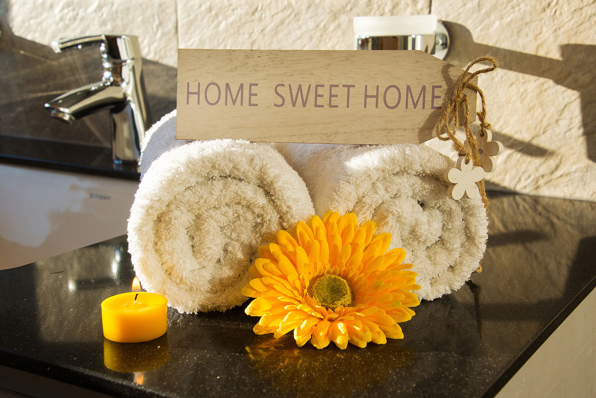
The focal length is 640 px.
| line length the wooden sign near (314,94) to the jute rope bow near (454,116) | 9.0 cm |
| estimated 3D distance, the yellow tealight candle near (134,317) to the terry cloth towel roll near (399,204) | 17.3 cm |
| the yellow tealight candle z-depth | 35.5 cm |
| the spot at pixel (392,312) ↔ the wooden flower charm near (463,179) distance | 9.5 cm |
